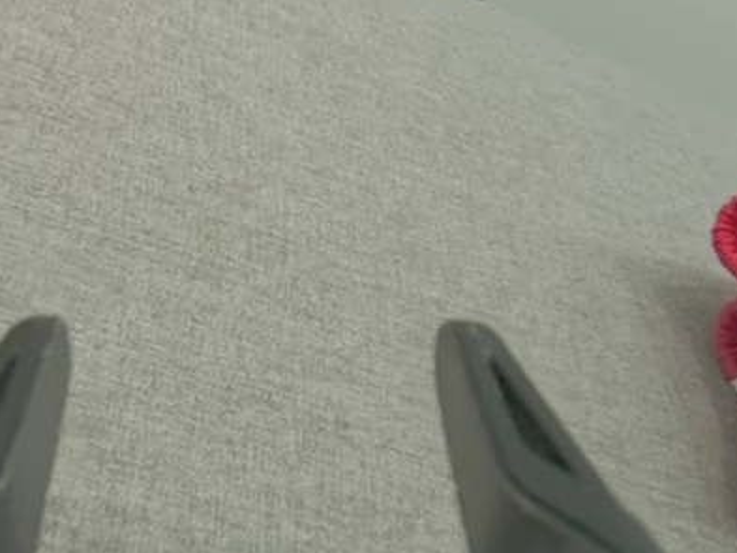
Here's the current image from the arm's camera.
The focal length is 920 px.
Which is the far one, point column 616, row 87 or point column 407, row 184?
point column 616, row 87

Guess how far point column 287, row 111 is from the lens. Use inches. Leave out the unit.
9.6

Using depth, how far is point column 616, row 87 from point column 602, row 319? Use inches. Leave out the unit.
6.6

